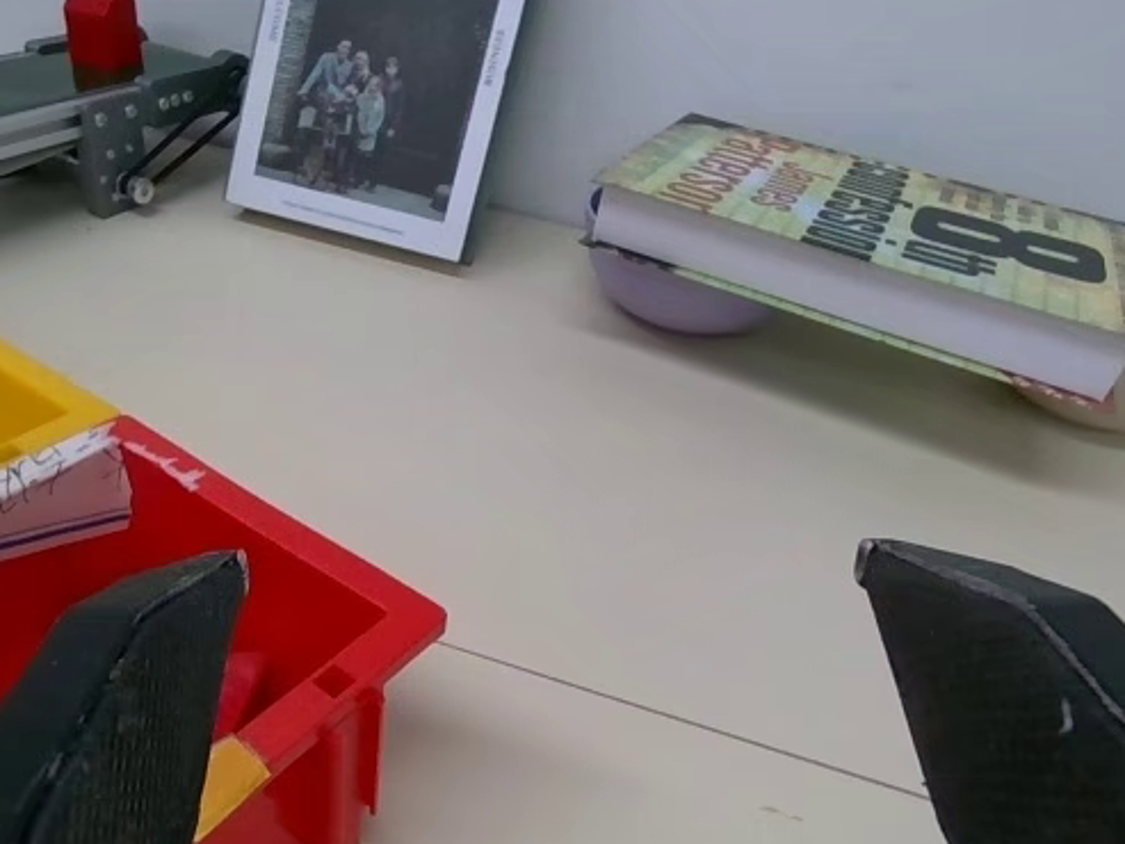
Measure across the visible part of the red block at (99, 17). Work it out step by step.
Actual size ≈ 4.3 cm
Endpoints: (65, 24), (136, 10)
Apparent size = sqrt((136 - 65)^2 + (24 - 10)^2) = 72 px
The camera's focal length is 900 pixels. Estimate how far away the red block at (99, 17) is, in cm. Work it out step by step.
Distance = focal length * actual size / apparent size = 900 * 4.3 / 72 = 53.8 cm
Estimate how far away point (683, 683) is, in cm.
31.2
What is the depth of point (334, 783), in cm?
20.6
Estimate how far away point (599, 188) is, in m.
0.46
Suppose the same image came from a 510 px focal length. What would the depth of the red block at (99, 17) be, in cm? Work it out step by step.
Distance = focal length * actual size / apparent size = 510 * 4.3 / 72 = 30.5 cm
